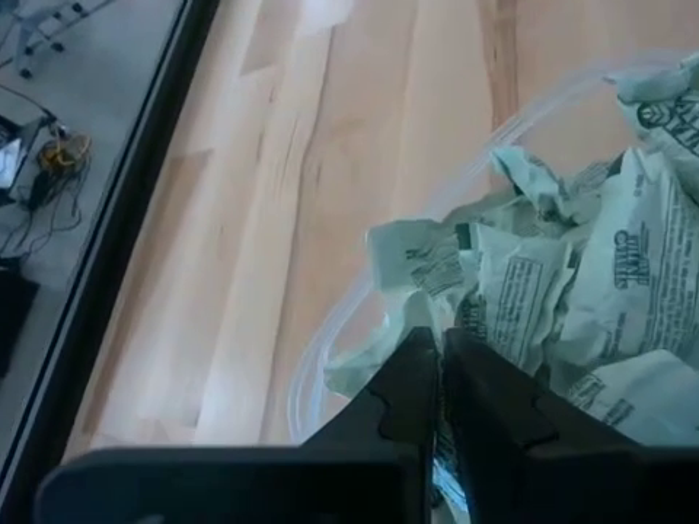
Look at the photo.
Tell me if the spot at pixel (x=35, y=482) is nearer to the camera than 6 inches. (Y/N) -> N
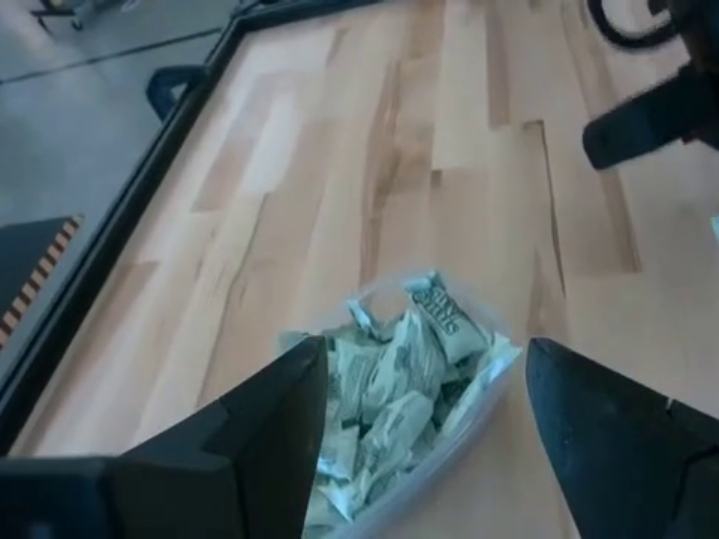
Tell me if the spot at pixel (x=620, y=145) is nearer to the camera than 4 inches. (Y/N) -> N
